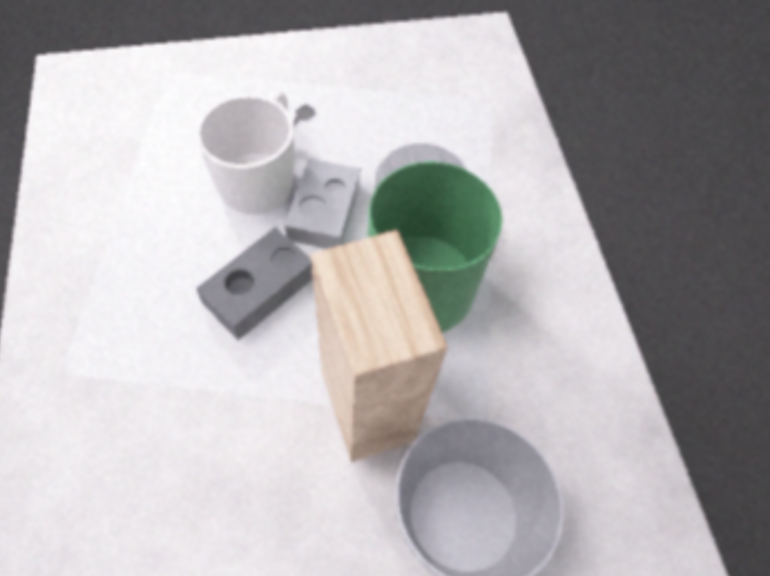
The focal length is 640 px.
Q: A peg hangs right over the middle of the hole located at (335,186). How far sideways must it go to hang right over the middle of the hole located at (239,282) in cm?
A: Approximately 12.7 cm.
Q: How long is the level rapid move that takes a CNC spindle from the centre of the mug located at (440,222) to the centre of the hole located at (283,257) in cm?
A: Approximately 11.6 cm.
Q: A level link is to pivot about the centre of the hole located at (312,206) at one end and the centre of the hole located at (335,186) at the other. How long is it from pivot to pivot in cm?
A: Approximately 3.0 cm.
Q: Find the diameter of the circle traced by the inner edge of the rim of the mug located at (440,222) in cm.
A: Approximately 9.4 cm.
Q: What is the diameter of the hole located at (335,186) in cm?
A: Approximately 1.9 cm.
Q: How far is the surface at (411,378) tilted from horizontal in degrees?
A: Approximately 90°.
